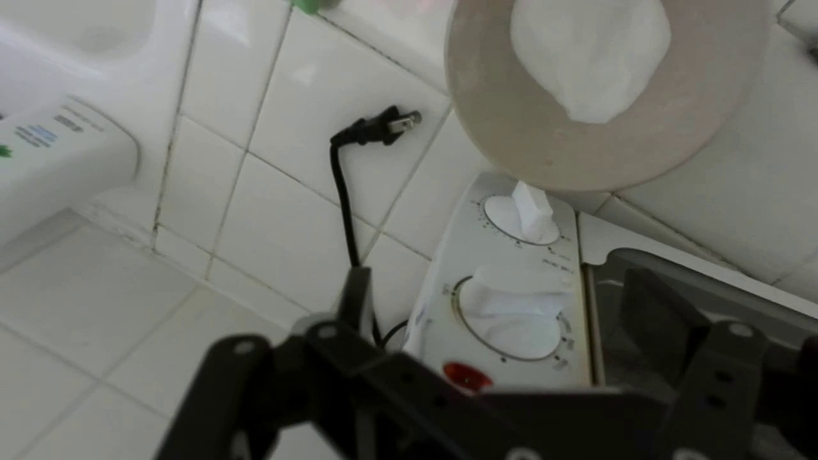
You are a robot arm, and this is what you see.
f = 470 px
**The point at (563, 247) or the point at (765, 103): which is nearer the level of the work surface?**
The point at (765, 103)

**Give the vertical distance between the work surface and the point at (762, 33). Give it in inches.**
Roughly 2.3 in

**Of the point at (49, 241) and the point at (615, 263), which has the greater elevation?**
The point at (615, 263)

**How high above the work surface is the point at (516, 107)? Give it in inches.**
Roughly 1.1 in

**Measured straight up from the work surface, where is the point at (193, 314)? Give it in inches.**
Roughly 1.4 in

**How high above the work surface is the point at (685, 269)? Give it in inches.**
Roughly 1.7 in

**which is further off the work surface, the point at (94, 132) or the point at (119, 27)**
The point at (94, 132)

